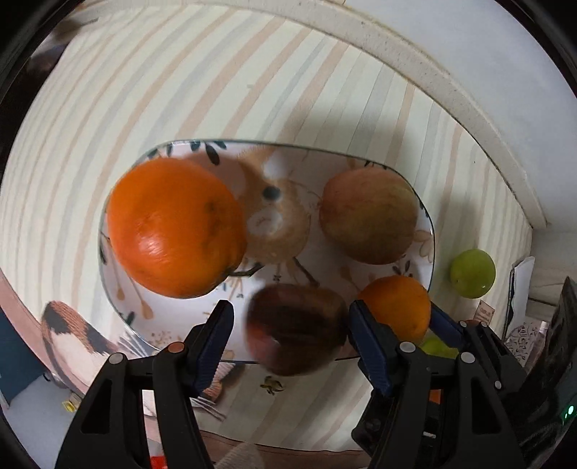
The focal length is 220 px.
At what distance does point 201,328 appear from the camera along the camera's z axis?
0.278 feet

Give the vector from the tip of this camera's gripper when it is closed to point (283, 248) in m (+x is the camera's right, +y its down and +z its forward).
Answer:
(-0.005, -0.032, 0.036)

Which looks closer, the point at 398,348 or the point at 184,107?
the point at 398,348

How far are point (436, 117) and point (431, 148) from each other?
0.170ft

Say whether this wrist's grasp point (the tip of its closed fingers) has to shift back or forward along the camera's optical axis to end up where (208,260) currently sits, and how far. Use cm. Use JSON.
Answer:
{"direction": "back", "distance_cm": 3.7}

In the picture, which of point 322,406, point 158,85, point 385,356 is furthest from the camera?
point 322,406

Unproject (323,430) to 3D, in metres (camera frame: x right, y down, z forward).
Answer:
(0.040, 0.223, 0.194)

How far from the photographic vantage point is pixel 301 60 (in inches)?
6.47

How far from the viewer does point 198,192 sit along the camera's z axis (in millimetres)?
90

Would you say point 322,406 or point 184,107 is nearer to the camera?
point 184,107

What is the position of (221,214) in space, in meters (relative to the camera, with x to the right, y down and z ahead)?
(-0.031, -0.014, 0.098)

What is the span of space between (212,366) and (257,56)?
249mm

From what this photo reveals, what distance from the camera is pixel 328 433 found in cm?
19.6

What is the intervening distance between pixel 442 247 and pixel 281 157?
0.635ft

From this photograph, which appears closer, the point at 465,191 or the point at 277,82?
the point at 277,82

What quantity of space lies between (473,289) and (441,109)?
21.9 centimetres

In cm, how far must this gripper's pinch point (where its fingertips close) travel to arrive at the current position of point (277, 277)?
3.9

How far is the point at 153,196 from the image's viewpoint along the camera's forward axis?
0.078 m

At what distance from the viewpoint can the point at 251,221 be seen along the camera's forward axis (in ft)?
0.527

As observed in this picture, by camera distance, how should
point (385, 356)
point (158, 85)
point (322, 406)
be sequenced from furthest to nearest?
point (322, 406) → point (158, 85) → point (385, 356)

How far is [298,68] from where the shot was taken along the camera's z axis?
6.48 inches

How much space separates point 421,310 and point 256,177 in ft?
0.486

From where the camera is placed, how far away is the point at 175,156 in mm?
132

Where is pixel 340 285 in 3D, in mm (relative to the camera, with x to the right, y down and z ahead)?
(41, 33, 176)

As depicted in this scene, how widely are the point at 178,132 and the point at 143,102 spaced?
6.1cm

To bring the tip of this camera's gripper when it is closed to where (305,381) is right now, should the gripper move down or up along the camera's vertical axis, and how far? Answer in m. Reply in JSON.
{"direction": "down", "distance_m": 0.097}

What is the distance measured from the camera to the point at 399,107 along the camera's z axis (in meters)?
0.184
